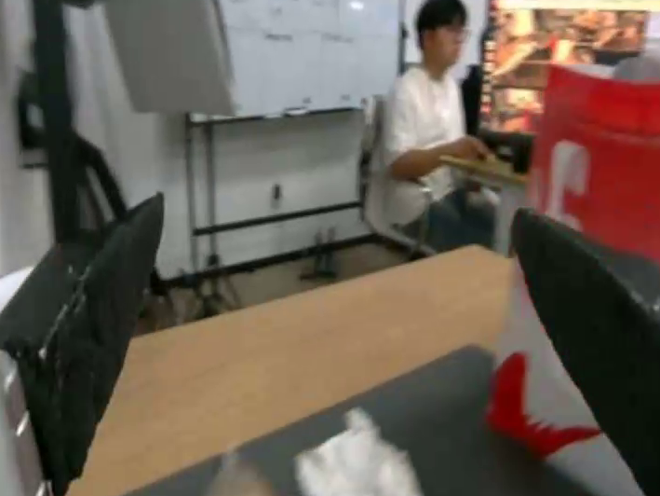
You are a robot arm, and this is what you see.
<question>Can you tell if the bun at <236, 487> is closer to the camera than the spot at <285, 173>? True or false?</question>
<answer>true</answer>
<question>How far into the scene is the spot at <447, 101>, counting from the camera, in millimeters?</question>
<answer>2322 mm</answer>
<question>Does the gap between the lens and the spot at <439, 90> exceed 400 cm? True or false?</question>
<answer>false</answer>
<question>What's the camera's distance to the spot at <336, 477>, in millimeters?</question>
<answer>410 mm</answer>
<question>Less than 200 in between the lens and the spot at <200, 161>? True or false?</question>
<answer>true</answer>
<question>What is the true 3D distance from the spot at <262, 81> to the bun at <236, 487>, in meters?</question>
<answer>2.658 m</answer>
